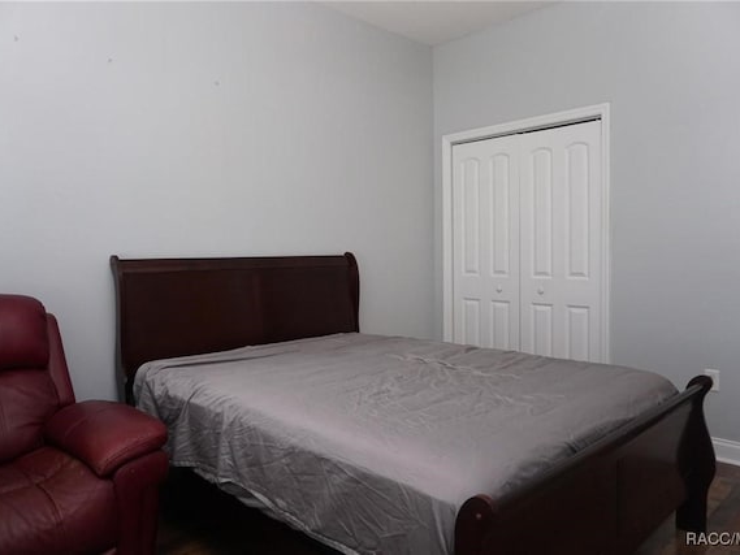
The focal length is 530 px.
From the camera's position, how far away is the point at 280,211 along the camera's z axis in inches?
128

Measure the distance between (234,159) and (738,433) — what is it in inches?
123

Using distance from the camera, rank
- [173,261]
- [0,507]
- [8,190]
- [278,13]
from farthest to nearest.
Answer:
[278,13] → [173,261] → [8,190] → [0,507]

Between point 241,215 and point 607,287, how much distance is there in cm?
226

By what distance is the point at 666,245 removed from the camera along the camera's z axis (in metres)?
3.06

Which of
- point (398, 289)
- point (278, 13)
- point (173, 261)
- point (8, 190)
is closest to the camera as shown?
point (8, 190)

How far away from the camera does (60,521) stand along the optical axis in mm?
1454

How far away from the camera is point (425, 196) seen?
419cm

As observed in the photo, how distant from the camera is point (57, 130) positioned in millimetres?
2362

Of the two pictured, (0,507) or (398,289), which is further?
(398,289)

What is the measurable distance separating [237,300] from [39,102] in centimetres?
129

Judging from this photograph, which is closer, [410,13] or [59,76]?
[59,76]

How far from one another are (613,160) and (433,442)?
2520 mm

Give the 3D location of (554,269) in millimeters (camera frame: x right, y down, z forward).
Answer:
(1226, -52, 3543)

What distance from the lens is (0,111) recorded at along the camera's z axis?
7.26 ft

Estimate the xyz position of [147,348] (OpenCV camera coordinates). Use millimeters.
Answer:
(-1065, 342, 2542)

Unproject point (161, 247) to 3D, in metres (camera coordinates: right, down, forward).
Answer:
(-1.06, -0.15, 2.71)

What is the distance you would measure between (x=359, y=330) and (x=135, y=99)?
1.98 meters

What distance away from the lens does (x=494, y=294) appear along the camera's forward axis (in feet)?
12.7

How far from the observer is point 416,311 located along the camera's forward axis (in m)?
4.14

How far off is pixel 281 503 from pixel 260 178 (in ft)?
6.57

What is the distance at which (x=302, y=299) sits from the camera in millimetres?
3246

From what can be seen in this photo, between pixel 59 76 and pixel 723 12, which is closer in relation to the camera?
pixel 59 76
